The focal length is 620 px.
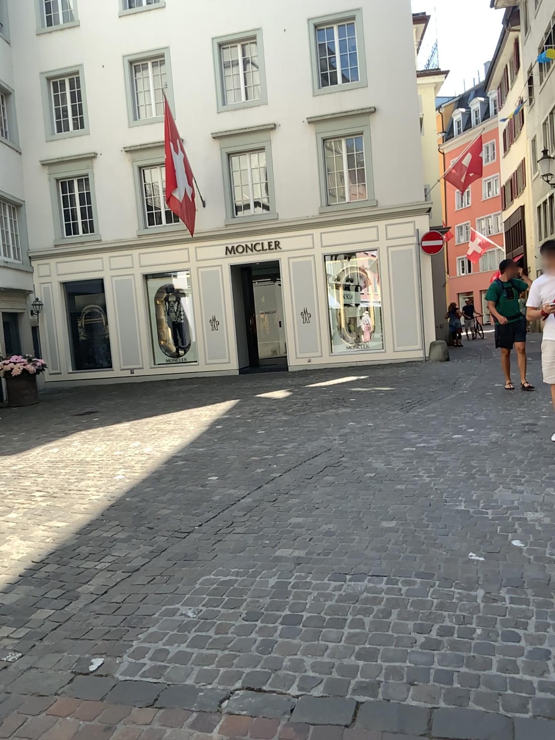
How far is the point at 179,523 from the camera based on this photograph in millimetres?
4230

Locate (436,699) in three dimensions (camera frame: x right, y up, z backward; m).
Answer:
(0.53, -1.12, -2.09)

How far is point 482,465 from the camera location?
15.8ft

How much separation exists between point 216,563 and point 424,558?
3.72ft

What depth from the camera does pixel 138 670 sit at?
8.03ft

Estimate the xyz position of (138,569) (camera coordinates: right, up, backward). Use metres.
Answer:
(-0.78, -1.13, -3.46)

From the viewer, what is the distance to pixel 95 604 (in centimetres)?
308

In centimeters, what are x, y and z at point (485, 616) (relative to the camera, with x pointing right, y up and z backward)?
(87, -104, -261)

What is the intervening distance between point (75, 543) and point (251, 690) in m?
2.12

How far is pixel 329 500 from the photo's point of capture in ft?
14.5

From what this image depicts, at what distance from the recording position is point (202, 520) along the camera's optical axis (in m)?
4.26

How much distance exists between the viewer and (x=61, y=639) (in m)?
2.78

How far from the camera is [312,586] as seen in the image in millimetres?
3012

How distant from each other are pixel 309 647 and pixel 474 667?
63cm

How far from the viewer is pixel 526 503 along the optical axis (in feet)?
12.8
